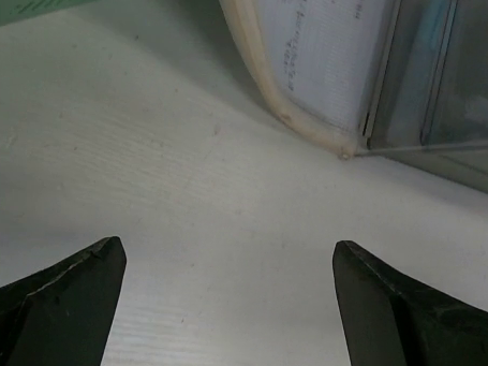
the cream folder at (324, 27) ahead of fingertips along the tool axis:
19.7 cm
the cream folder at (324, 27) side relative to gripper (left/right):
Right
